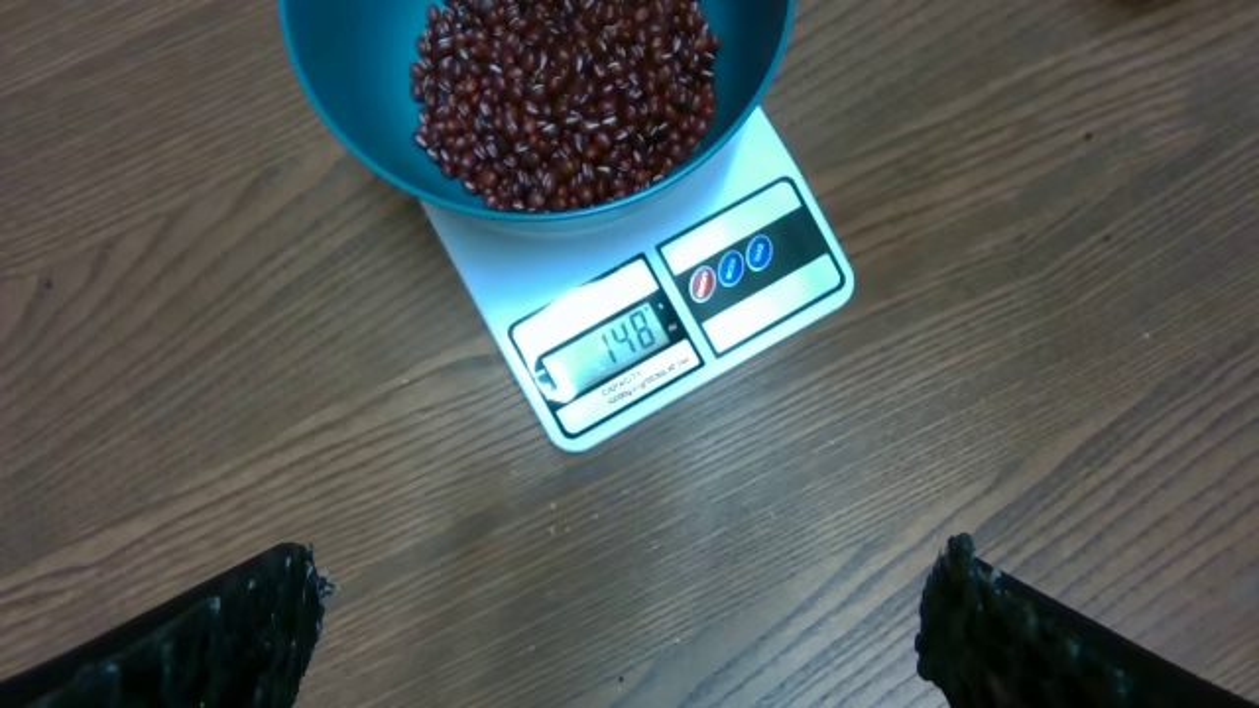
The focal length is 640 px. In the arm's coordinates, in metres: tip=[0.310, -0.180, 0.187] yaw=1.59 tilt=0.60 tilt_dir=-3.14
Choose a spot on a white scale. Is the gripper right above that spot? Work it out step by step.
White scale: pixel (636, 295)
Spot straight below the gripper: (623, 491)
Offset right in the image ≈ 0.005 m
Offset up in the image ≈ 0.084 m
Image right, in the arm's axes = (cos(yaw), sin(yaw)) = (cos(1.59), sin(1.59)) = (-0.019, 1.000)
Image up, in the arm's axes = (-sin(yaw), cos(yaw)) = (-1.000, -0.019)
Move = offset right · image right + offset up · image up = 0.005 · (-0.019, 1.000) + 0.084 · (-1.000, -0.019) = (-0.084, 0.003) m
Goal = tip + move = (0.310, -0.180) + (-0.084, 0.003) = (0.226, -0.177) m
Distance to move = √((-0.084)² + 0.003²) = 0.084 m
Lined up (within 0.02 m)? 0.084 ≥ 0.02, so no
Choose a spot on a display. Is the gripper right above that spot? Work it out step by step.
Display: pixel (632, 335)
Spot straight below the gripper: (623, 491)
Offset right in the image ≈ 0.003 m
Offset up in the image ≈ 0.067 m
Image right, in the arm's axes = (cos(yaw), sin(yaw)) = (cos(1.59), sin(1.59)) = (-0.019, 1.000)
Image up, in the arm's axes = (-sin(yaw), cos(yaw)) = (-1.000, -0.019)
Move = offset right · image right + offset up · image up = 0.003 · (-0.019, 1.000) + 0.067 · (-1.000, -0.019) = (-0.067, 0.002) m
Goal = tip + move = (0.310, -0.180) + (-0.067, 0.002) = (0.243, -0.178) m
Distance to move = √((-0.067)² + 0.002²) = 0.067 m
Lined up (within 0.02 m)? 0.067 ≥ 0.02, so no
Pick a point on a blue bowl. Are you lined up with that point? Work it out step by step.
Blue bowl: pixel (347, 36)
Spot straight below the gripper: (623, 491)
Offset right in the image ≈ -0.102 m
Offset up in the image ≈ 0.165 m
Image right, in the arm's axes = (cos(yaw), sin(yaw)) = (cos(1.59), sin(1.59)) = (-0.019, 1.000)
Image up, in the arm's axes = (-sin(yaw), cos(yaw)) = (-1.000, -0.019)
Move = offset right · image right + offset up · image up = -0.102 · (-0.019, 1.000) + 0.165 · (-1.000, -0.019) = (-0.163, -0.105) m
Goal = tip + move = (0.310, -0.180) + (-0.163, -0.105) = (0.147, -0.285) m
Distance to move = √((-0.163)² + (-0.105)²) = 0.194 m
Lined up (within 0.02 m)? 0.194 ≥ 0.02, so no
